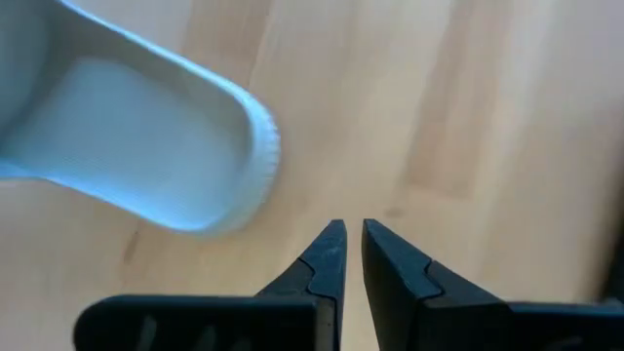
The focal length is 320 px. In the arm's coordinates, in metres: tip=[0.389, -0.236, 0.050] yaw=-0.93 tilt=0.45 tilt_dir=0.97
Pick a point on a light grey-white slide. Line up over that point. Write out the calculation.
Light grey-white slide: at (129, 126)
Where the gripper would land: (350, 224)
Offset right in the picture ≈ -0.127 m
Offset up in the picture ≈ 0.055 m
Picture right, in the arm's axes = (cos(yaw), sin(yaw)) = (cos(-0.93), sin(-0.93)) = (0.598, -0.802)
Picture up, in the arm's axes = (-sin(yaw), cos(yaw)) = (0.802, 0.598)
Move = offset right × picture right + offset up × picture up = -0.127 × (0.598, -0.802) + 0.055 × (0.802, 0.598) = (-0.032, 0.135) m
Target = tip + move = (0.389, -0.236) + (-0.032, 0.135) = (0.357, -0.101) m
Distance to move = √((-0.032)² + 0.135²) = 0.139 m
Lined up to begin with (within 0.02 m)? 0.139 ≥ 0.02, so no
